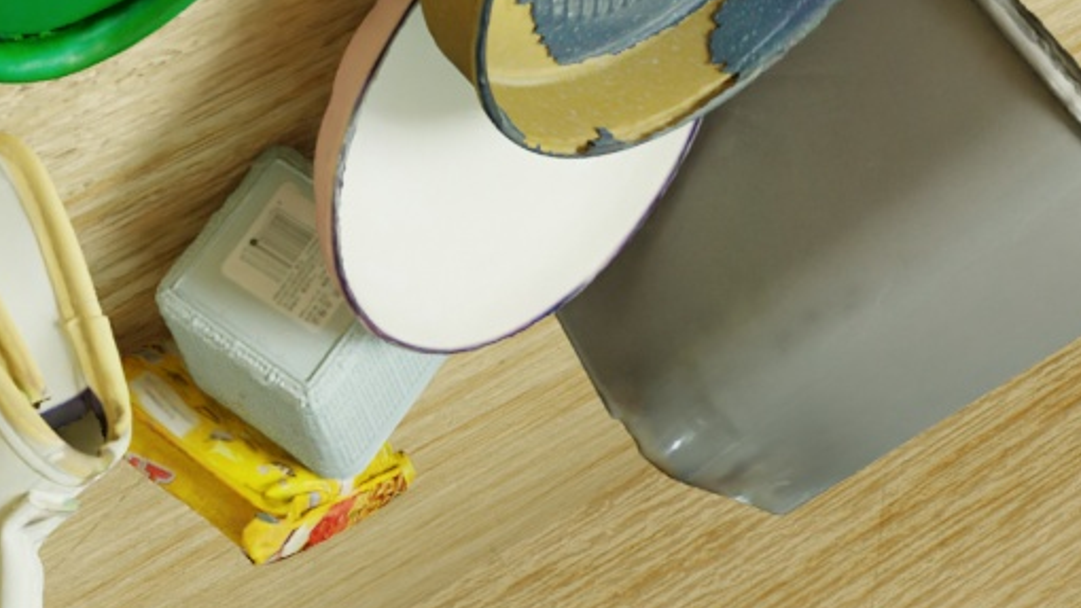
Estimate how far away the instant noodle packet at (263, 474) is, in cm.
83.3
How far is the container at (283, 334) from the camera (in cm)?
76.1
